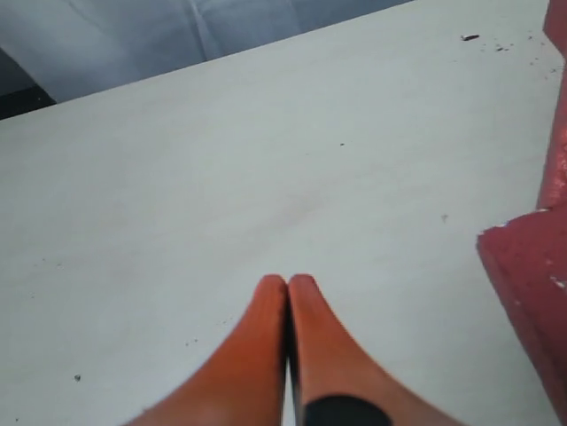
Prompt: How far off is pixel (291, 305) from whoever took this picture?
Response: Close to 9.7 centimeters.

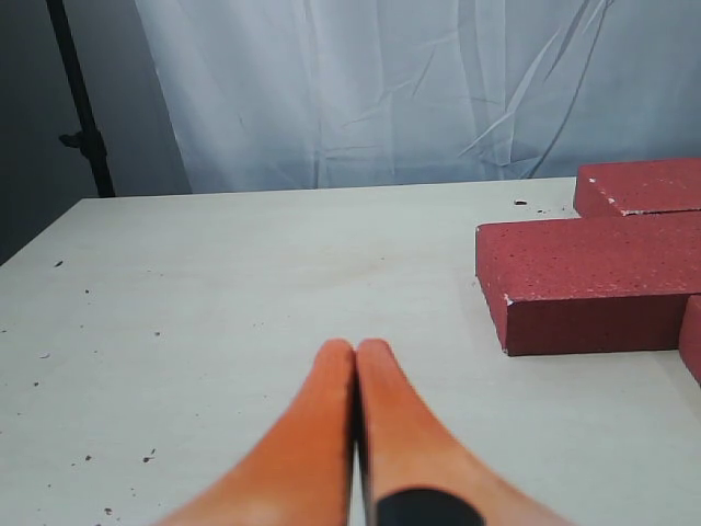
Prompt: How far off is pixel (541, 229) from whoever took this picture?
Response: Close to 46.7 centimeters.

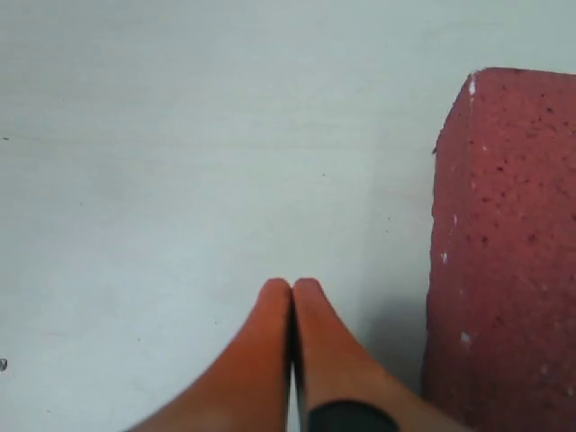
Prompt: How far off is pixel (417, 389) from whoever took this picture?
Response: Close to 16.0 centimeters.

